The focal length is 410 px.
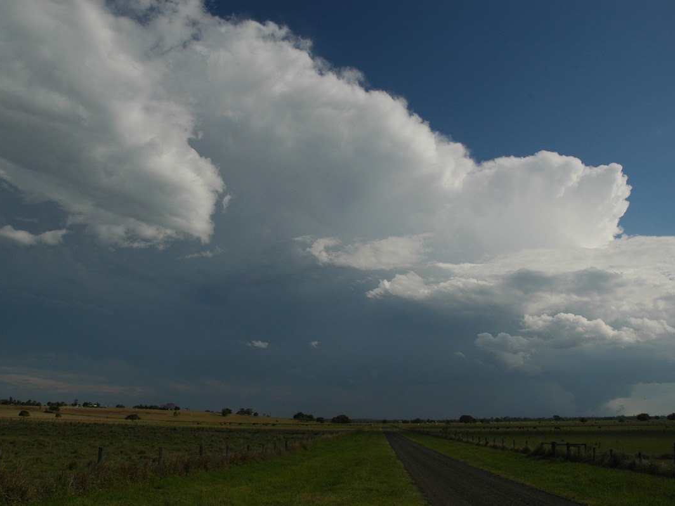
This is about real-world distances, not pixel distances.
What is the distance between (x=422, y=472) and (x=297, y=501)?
12145mm

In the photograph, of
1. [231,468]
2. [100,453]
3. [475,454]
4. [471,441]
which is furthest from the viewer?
[471,441]

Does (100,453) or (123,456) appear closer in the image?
(100,453)

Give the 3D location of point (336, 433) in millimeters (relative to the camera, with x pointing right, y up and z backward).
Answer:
(-261, -34920, -79718)

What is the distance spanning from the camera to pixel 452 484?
1904 cm

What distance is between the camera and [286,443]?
33936mm

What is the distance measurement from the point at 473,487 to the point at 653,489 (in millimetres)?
7097

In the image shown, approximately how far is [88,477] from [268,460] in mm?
14634

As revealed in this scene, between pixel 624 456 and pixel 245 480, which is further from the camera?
pixel 624 456

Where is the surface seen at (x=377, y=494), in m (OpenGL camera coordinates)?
(1.48, -8.99, -15.35)

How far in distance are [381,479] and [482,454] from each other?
815 inches

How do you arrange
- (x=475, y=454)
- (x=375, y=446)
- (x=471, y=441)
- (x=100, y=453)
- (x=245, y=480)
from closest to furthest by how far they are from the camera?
(x=100, y=453)
(x=245, y=480)
(x=475, y=454)
(x=375, y=446)
(x=471, y=441)

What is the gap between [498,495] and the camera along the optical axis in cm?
1616

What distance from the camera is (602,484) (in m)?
18.9

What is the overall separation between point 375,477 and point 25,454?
24.4 m

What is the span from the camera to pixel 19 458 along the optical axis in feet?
83.3

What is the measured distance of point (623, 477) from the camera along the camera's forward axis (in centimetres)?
2027

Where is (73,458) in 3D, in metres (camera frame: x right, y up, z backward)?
(-17.66, -13.78, -27.20)

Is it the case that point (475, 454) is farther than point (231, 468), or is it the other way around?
point (475, 454)

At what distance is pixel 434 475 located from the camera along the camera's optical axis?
71.9 ft

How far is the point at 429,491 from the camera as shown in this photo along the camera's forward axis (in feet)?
53.9

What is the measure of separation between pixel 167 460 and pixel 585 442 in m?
59.2

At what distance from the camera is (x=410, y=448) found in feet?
148
